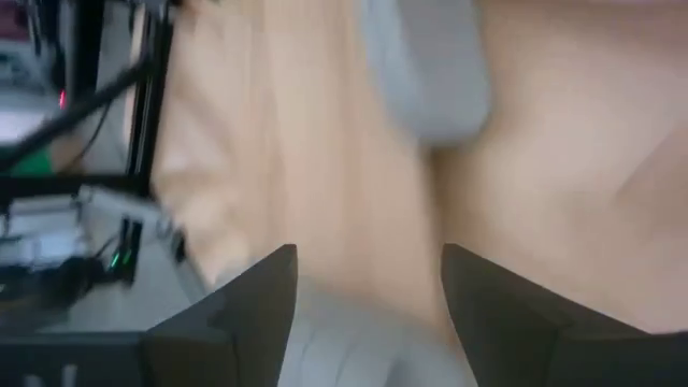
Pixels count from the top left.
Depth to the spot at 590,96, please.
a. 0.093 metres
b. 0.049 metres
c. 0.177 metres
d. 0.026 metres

c

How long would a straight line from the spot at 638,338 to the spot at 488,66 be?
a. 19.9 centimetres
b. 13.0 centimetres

a

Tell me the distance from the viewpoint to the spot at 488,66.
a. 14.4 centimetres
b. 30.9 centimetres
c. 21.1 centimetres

c

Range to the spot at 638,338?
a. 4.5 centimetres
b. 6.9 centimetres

a

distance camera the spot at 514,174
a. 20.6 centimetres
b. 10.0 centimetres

a

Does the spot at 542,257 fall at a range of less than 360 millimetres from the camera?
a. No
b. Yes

b

